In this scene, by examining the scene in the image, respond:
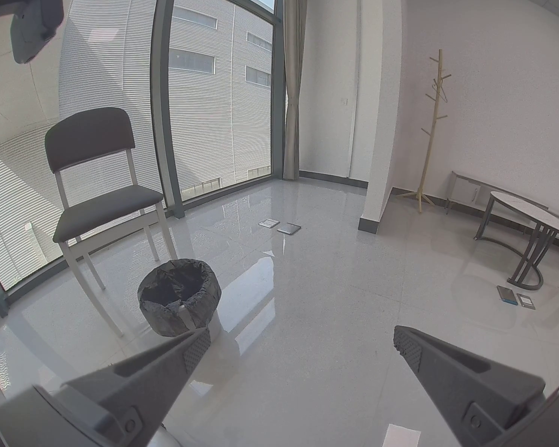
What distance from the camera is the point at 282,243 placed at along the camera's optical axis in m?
1.150

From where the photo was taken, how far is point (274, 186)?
227.3 cm

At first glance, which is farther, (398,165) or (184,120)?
(398,165)

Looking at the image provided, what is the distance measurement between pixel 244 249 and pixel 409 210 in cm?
161.0

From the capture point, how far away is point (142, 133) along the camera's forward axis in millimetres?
1211

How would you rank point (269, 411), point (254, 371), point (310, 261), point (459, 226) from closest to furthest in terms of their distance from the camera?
point (269, 411) → point (254, 371) → point (310, 261) → point (459, 226)

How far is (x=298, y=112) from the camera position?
2.238m

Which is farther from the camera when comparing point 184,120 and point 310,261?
point 184,120

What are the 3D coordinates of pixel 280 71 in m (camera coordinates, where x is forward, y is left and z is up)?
(2.029, 0.024, 1.863)

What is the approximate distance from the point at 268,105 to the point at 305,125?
56.2cm

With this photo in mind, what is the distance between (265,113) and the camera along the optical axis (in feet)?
7.355

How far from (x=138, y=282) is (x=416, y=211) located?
89.07 inches

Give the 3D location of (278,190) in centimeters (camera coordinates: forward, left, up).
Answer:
(210.8, 1.3, 35.9)

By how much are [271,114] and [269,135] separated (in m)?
0.273

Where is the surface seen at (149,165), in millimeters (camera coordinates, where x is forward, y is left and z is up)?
(1329, 1005, 453)

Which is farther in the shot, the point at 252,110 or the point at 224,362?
the point at 252,110

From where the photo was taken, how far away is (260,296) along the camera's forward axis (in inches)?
30.77

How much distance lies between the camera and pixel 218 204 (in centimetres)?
175.6

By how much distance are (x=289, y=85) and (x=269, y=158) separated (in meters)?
0.955

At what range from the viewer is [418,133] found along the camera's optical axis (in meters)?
1.685

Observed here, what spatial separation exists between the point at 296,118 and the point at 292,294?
85.26 inches

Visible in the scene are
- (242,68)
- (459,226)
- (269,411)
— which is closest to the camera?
(269,411)

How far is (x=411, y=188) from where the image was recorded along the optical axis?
1.952 m
